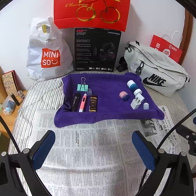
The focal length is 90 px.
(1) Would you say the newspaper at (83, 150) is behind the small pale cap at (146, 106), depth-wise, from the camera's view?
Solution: No.
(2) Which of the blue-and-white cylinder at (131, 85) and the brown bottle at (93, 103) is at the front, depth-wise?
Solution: Pretty sure it's the brown bottle.
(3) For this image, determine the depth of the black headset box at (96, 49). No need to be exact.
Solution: Around 400 mm.
